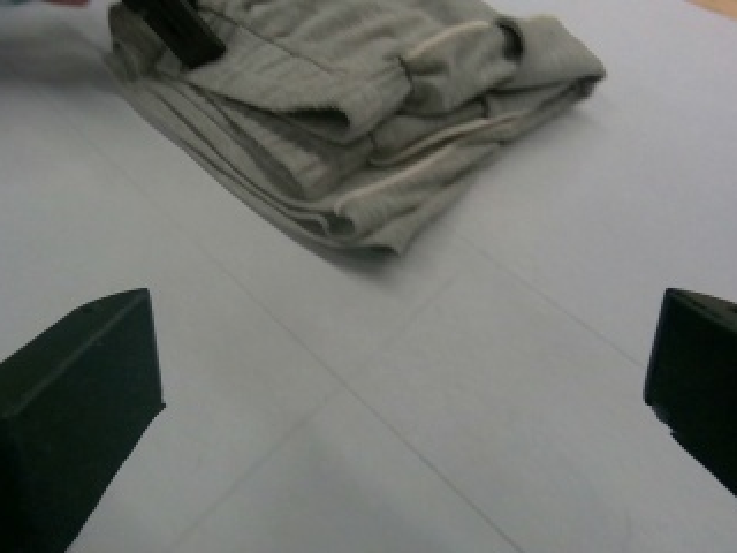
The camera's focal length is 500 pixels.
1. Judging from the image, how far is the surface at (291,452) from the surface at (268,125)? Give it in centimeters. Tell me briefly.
Close to 15.1 cm.
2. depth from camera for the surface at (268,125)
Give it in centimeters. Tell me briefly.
Depth: 24.1 cm.
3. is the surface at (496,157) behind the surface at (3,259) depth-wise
yes
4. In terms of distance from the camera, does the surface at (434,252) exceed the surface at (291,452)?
yes
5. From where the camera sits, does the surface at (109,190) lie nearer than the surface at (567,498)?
no
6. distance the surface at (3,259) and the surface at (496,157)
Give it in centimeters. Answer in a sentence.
It's about 25.0 cm.
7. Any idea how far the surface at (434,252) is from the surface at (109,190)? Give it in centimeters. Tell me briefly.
About 16.6 cm.
